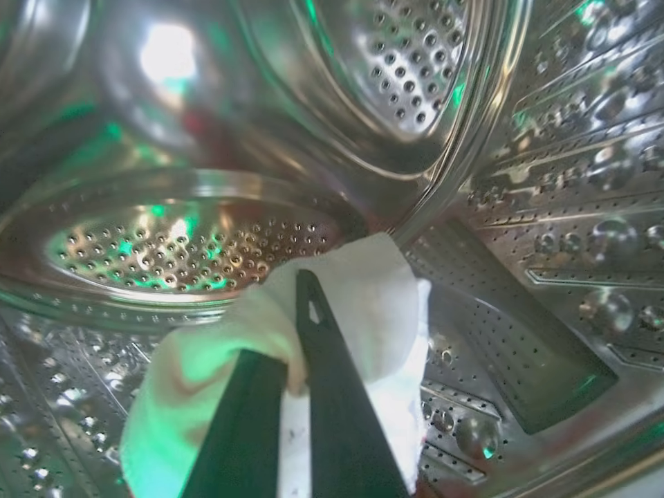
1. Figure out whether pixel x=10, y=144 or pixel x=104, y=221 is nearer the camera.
pixel x=10, y=144
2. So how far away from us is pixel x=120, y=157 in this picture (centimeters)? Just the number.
23.8
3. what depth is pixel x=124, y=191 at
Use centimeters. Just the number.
25.3
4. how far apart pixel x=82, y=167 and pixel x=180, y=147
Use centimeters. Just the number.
7.2
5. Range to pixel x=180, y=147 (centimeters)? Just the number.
25.0
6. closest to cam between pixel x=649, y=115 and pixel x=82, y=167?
pixel x=649, y=115
